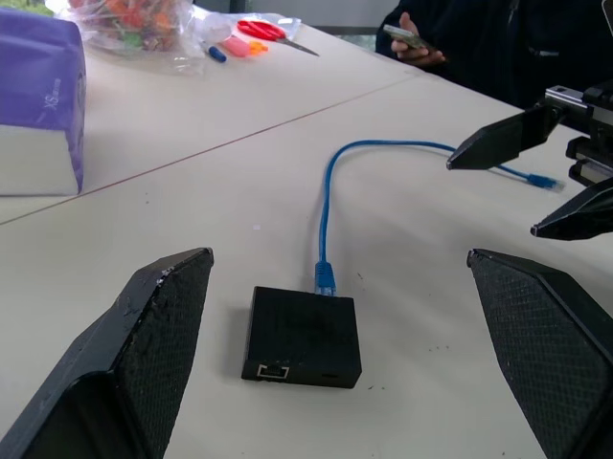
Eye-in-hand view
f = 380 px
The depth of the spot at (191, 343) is 8.5 cm.
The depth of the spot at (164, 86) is 41.5 cm.
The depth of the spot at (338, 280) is 23.9 cm.
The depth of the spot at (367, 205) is 31.1 cm.
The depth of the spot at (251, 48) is 56.6 cm.
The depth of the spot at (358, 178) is 34.1 cm.
